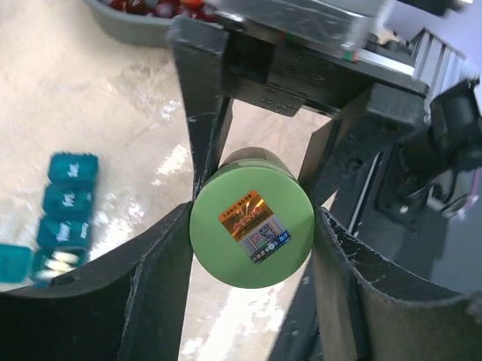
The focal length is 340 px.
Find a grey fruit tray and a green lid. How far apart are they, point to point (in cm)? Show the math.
Grey fruit tray: pixel (142, 31), depth ≈ 37.7 cm
Green lid: pixel (252, 216), depth ≈ 13.3 cm
Gap across the image ≈ 21.2 cm
Depth gap = 37.7 - 13.3 = 24.4 cm
Straight-line distance = sqrt(gap across the image^2 + depth gap^2) = sqrt(21.2^2 + 24.4^2) = 32.3 cm
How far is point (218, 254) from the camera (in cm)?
13.4
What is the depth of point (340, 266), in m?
0.089
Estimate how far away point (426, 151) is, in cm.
43.4
